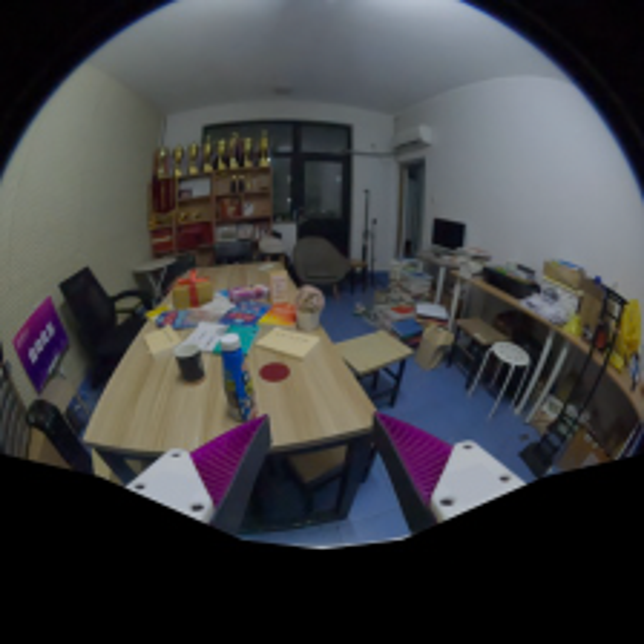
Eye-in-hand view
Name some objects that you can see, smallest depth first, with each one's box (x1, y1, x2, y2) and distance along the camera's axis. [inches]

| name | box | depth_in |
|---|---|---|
| blue spray can | [221, 334, 256, 423] | 19.7 |
| black cup | [175, 345, 204, 382] | 24.4 |
| dark red round coaster | [259, 362, 290, 382] | 29.4 |
| white round stool | [469, 342, 532, 417] | 55.1 |
| wooden stool | [446, 319, 509, 388] | 66.5 |
| gold trophy | [155, 147, 170, 178] | 98.5 |
| white air conditioner | [391, 124, 431, 152] | 100.2 |
| black computer monitor | [431, 218, 466, 250] | 103.7 |
| black office chair | [216, 239, 253, 264] | 109.0 |
| gray armchair | [293, 236, 351, 290] | 126.9 |

